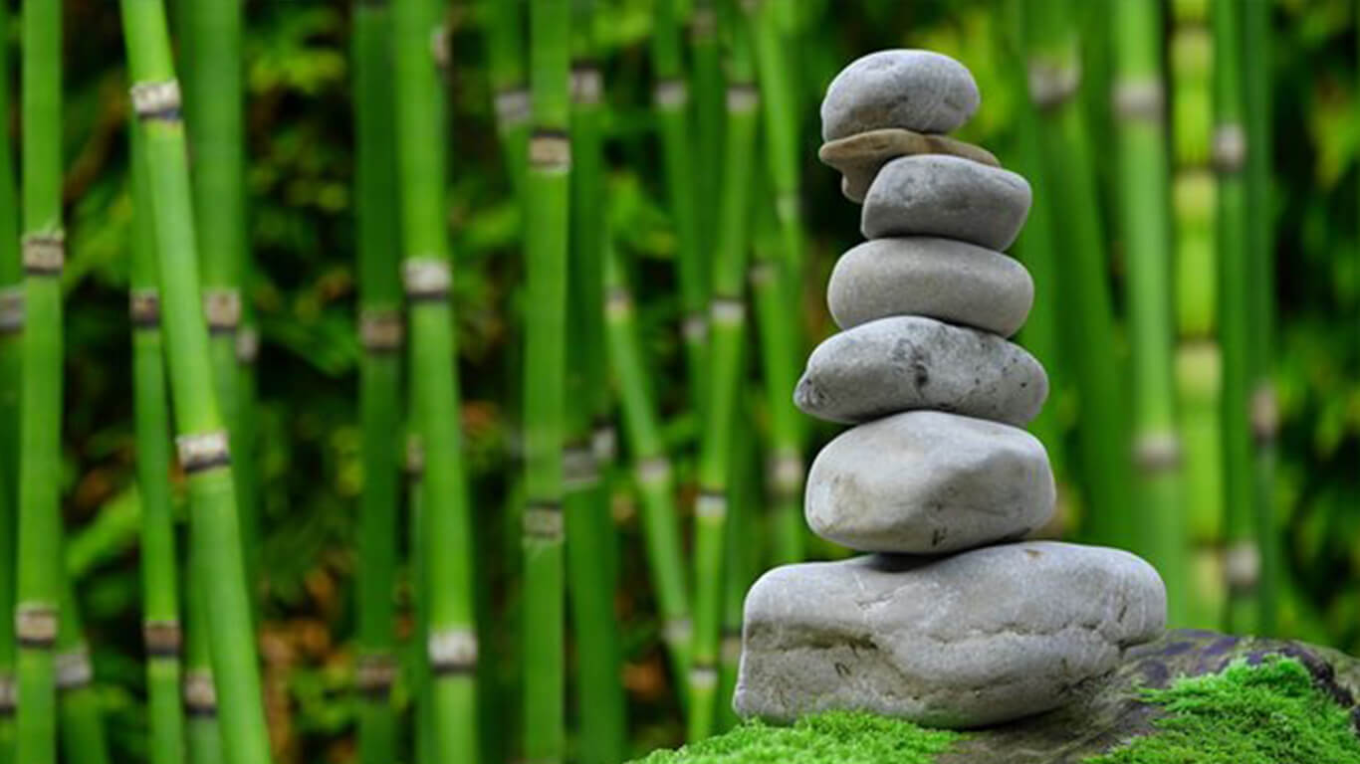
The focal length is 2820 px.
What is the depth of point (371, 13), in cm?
161.6
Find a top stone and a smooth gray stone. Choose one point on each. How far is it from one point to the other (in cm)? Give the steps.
Top stone: pixel (899, 94), depth ≈ 133.0 cm
Smooth gray stone: pixel (946, 631), depth ≈ 128.0 cm
Offset in the image plane ≈ 25.0 cm
Depth offset = 133.0 − 128.0 = 5.0 cm
Distance = √(offset in the image plane² + depth offset²) = √(25.0² + 5.0²) = 25.5 cm
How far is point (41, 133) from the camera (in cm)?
150.6
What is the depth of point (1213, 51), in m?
1.601
